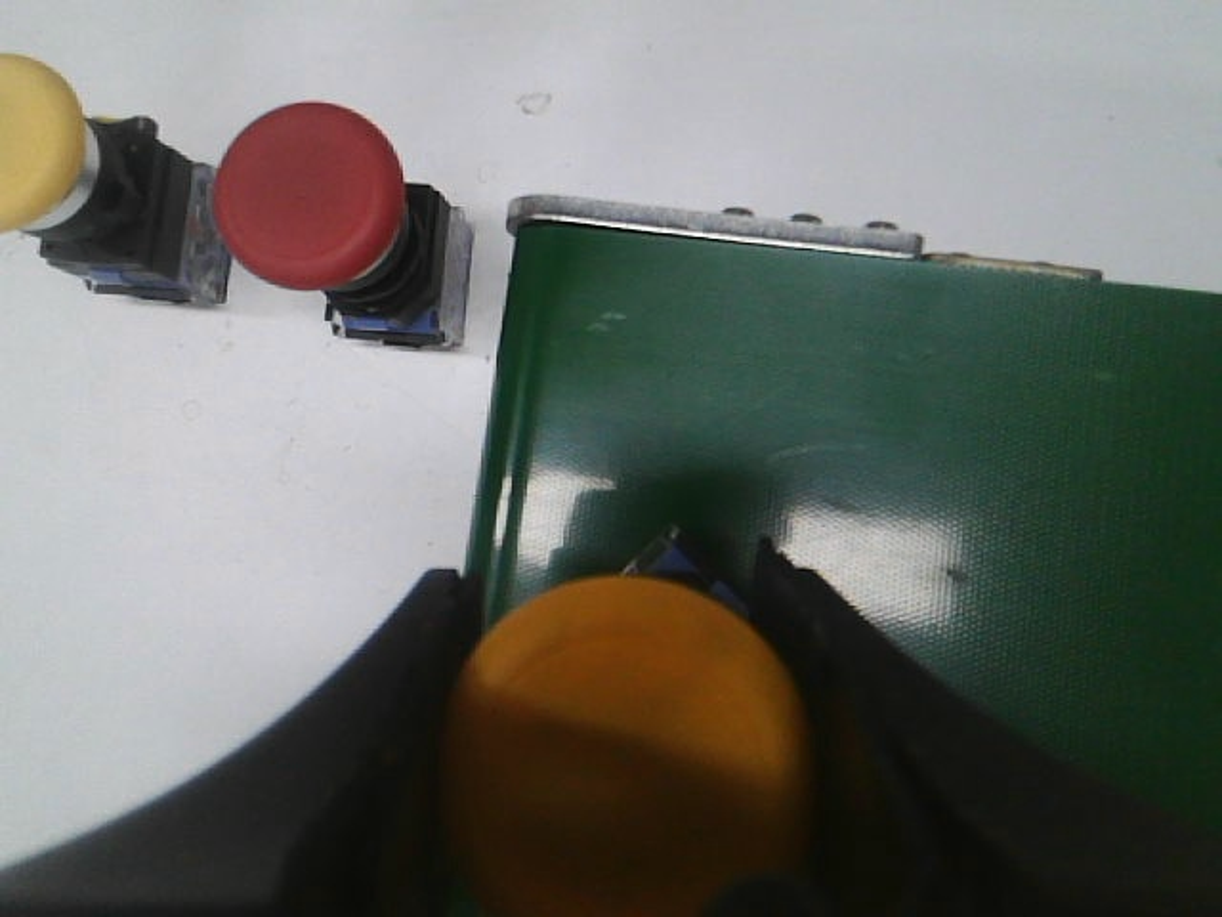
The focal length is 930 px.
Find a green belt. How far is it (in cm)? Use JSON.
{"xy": [862, 419], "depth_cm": 17.5}
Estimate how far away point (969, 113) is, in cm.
25.1
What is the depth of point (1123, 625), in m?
0.167
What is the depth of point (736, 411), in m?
0.177
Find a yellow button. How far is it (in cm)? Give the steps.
Pixel: (623, 736)
Edge pixels: (443, 746), (810, 746)
Span in pixels = 810 - 443 = 367 px
Actual span ≈ 3.9 cm
Depth = focal length * actual span / span in pixels = 930 * 3.9 / 367 = 9.9 cm
